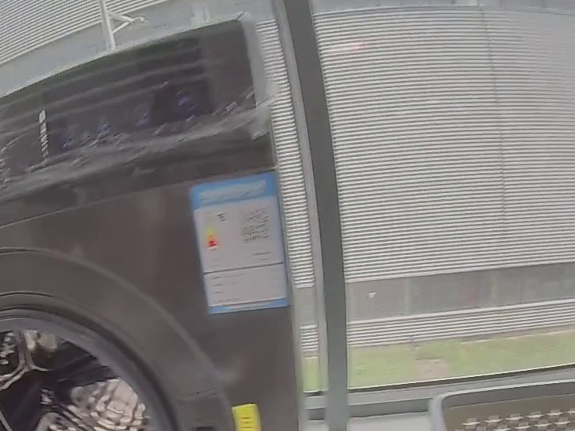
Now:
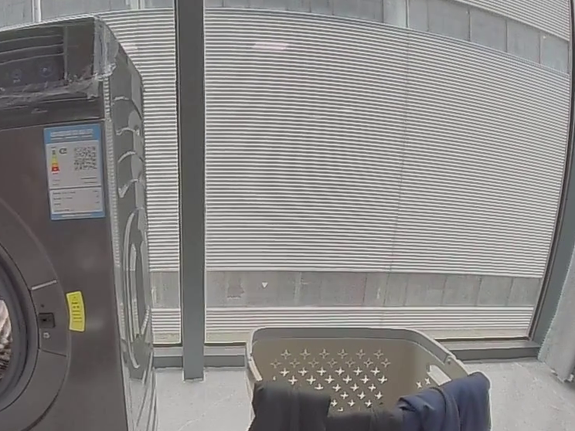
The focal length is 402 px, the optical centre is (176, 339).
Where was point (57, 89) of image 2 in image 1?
[205, 127]
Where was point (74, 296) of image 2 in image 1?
[245, 410]
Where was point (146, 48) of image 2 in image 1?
hidden
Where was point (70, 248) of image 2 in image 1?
[238, 348]
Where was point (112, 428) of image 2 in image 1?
out of view
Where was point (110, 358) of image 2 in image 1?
out of view
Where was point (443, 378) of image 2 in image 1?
out of view
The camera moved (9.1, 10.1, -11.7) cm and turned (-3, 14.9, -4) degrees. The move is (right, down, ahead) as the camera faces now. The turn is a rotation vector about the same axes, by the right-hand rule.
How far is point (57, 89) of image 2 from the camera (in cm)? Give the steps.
Same point in image 1: (205, 127)
Lens distortion: too large to triangulate
Depth ≈ 38.9 cm
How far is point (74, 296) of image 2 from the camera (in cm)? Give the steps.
Same point in image 1: (245, 410)
Lens distortion: small
Corrected for the turn = (245, 410) rotated by (3, -14.9, 4) degrees = (135, 389)
Disparity in y = 389 − 296 = 93 px
Pixels from centre = 389 − 339 = 50 px
Depth = (focal length × move down − pixels from centre × move ahead) ÷ disparity = (402 × 10.1 − 50 × (-11.7)) ÷ 93 = (4060.2 − (-585)) ÷ 93 = 4645.2 ÷ 93 = 49.9 cm
